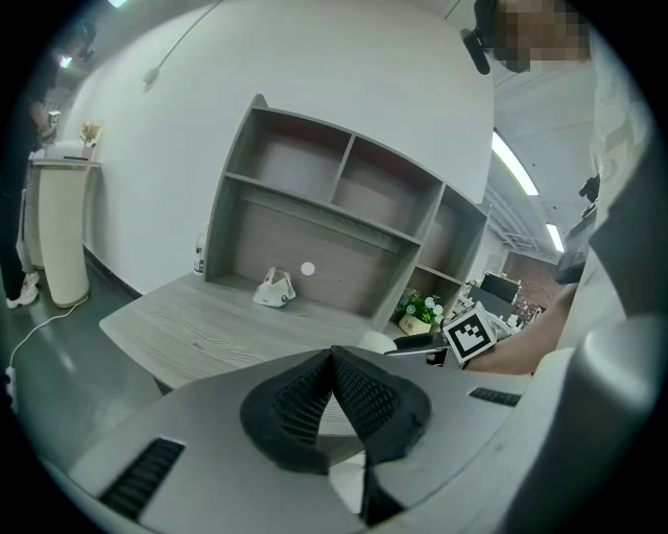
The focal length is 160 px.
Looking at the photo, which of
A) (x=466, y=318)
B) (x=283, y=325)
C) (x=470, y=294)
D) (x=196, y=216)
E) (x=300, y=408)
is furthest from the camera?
(x=470, y=294)

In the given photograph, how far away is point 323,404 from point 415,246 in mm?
507

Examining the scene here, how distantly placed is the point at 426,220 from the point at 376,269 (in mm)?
257

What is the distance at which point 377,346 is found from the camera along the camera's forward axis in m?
0.31

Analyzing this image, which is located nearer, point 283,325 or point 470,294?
point 283,325

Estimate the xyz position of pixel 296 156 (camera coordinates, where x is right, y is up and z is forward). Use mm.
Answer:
(-135, 381, 474)

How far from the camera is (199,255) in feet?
1.36

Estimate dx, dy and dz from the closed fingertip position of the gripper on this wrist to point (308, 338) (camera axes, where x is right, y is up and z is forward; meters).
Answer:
(-0.081, -0.141, 0.287)

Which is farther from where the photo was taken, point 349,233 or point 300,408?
point 349,233

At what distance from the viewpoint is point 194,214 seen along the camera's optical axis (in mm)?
502

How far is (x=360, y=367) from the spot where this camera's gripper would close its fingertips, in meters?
0.04

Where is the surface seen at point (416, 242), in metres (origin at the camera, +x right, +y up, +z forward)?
(0.250, 0.074, 0.450)

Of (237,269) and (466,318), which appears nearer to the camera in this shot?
(466,318)

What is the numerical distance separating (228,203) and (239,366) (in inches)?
18.26

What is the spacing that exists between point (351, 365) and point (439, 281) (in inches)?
28.17

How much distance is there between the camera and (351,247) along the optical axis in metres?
0.57

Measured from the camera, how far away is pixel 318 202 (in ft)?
1.32

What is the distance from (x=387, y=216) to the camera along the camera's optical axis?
21.94 inches

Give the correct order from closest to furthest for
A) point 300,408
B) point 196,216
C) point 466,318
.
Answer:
point 300,408 → point 466,318 → point 196,216

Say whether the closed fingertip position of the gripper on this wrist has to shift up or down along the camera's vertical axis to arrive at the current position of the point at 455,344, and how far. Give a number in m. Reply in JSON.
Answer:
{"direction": "down", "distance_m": 0.067}

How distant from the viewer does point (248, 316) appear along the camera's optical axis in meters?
0.38

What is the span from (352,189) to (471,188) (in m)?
0.58

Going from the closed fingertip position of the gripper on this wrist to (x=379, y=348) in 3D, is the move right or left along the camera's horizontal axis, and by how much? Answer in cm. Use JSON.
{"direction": "right", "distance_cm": 8.4}

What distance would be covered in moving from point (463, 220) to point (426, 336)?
57.9 centimetres

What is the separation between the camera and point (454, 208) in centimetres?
54.0

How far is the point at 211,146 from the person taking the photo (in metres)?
0.44

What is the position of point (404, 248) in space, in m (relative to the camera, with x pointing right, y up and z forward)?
(0.252, 0.064, 0.546)
